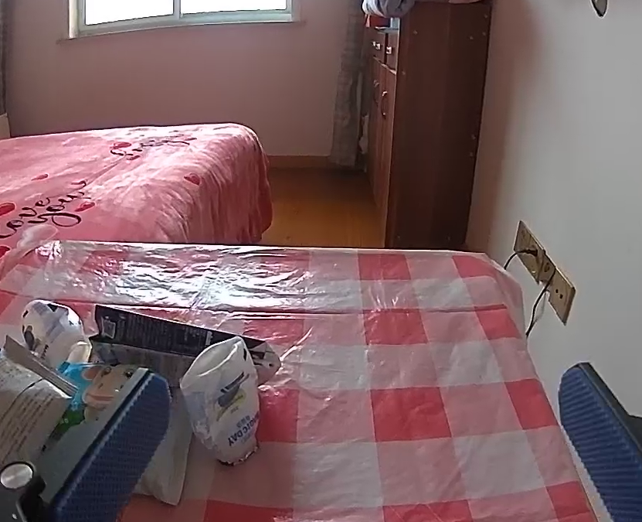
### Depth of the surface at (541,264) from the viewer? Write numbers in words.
One thousand eighty-four millimetres.

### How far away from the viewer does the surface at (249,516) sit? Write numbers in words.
Two hundred seventy-three millimetres.

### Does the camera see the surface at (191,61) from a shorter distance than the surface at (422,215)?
No.

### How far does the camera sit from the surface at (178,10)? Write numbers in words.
Two thousand four hundred seventy-nine millimetres.

